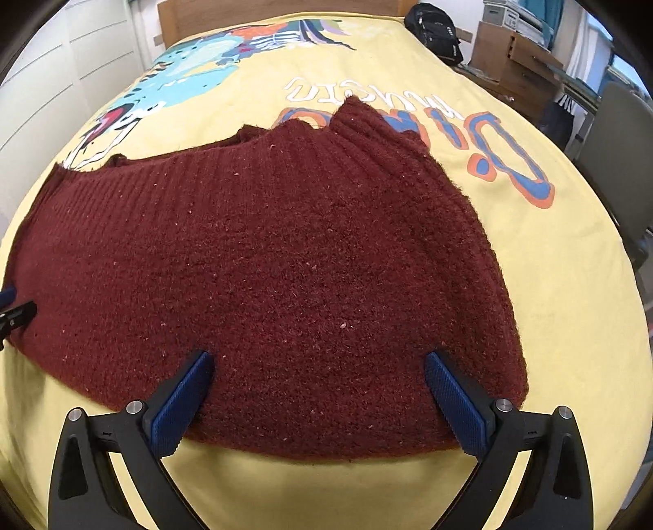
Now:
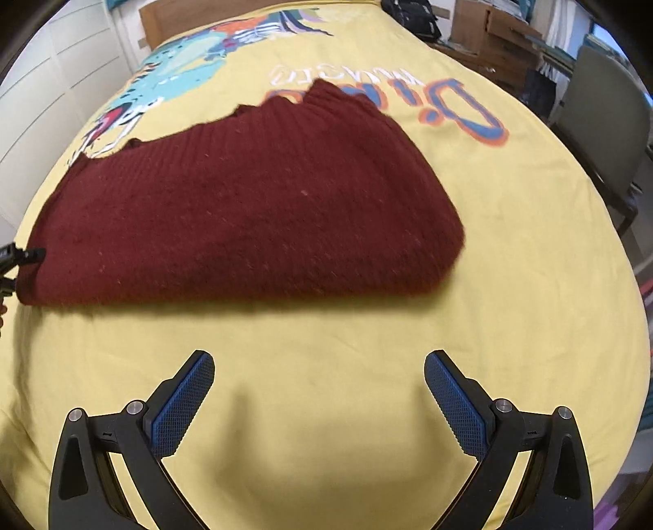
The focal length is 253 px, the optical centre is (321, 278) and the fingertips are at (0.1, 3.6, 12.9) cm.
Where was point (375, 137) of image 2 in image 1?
[430, 203]
